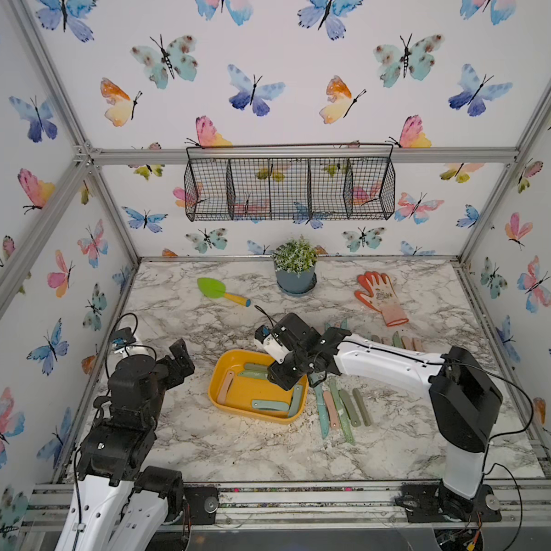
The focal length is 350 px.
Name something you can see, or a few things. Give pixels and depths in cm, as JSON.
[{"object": "potted green plant", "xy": [295, 261], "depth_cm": 101.0}, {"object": "red white garden glove", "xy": [379, 292], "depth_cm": 111.3}, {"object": "aluminium front rail", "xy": [242, 506], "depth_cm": 76.5}, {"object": "green yellow toy trowel", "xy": [213, 288], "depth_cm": 115.9}]
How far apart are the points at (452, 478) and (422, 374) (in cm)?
26.9
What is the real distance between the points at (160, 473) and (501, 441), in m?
0.791
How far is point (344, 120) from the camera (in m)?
0.908
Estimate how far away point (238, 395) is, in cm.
92.0
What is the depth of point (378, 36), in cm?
76.8
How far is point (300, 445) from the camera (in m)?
0.839
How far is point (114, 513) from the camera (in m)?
0.462
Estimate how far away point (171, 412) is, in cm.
89.2
